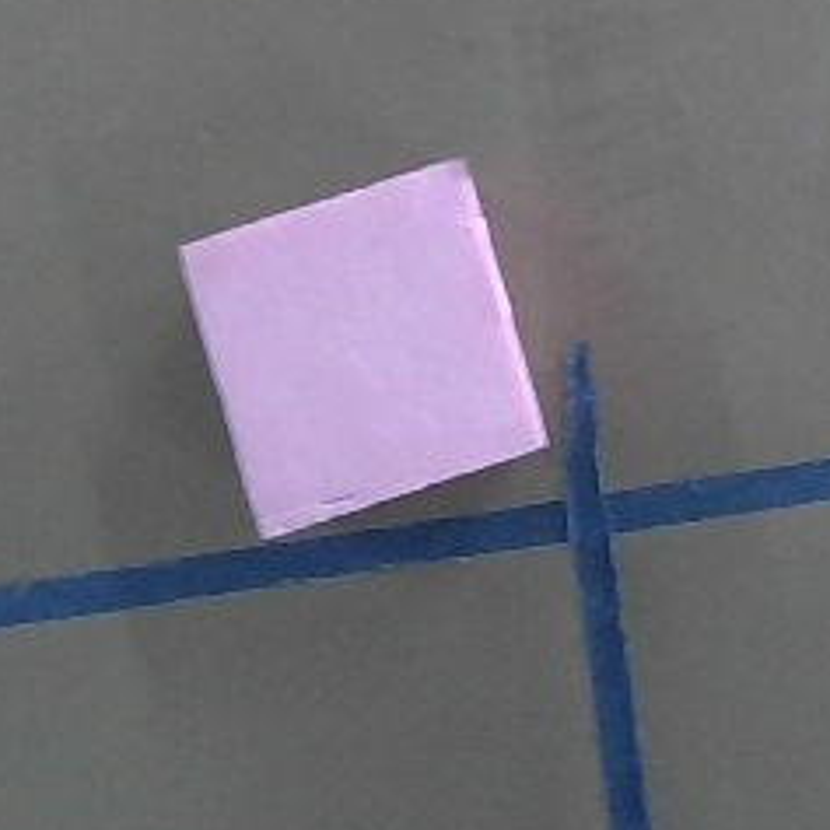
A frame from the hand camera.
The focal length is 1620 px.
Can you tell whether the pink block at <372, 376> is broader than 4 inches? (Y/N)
N.
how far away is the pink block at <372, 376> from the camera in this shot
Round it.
0.33 meters.
